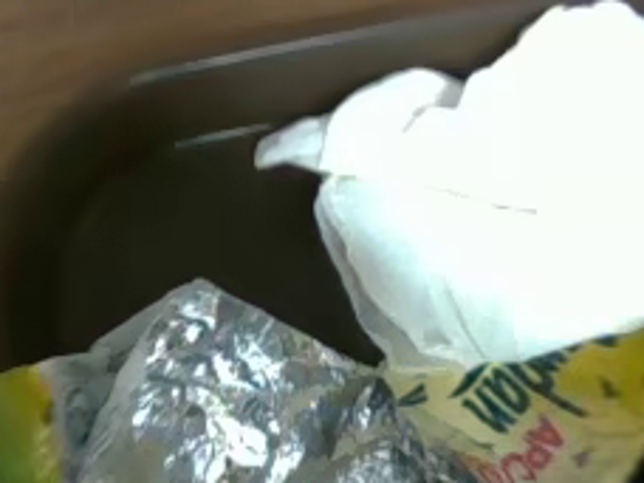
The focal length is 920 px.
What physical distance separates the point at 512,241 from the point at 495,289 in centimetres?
1.1

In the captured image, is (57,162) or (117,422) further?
(57,162)

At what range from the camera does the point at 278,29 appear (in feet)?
0.74

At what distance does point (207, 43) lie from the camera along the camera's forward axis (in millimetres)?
225

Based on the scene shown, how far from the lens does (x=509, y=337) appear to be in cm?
18.2

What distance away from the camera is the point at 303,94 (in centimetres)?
21.5

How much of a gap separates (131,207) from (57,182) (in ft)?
0.06

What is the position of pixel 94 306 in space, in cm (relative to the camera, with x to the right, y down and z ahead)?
(-4.9, 1.4, 19.6)

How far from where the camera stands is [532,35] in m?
0.20

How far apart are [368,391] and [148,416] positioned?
4.3cm

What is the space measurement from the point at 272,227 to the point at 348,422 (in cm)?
5.6

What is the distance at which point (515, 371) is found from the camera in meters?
0.18

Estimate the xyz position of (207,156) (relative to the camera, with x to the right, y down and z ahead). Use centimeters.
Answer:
(-2.6, -1.9, 20.9)

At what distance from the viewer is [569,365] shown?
0.591 ft

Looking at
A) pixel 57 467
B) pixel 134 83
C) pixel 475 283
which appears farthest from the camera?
pixel 134 83

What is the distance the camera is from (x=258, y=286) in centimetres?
19.9

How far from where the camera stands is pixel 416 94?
197 millimetres

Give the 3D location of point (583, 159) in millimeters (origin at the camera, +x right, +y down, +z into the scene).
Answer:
(54, -17, 194)

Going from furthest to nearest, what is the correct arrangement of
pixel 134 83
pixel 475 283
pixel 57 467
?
pixel 134 83 → pixel 475 283 → pixel 57 467

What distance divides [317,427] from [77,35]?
0.12 m

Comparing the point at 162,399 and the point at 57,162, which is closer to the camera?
the point at 162,399

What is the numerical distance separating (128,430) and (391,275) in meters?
0.06
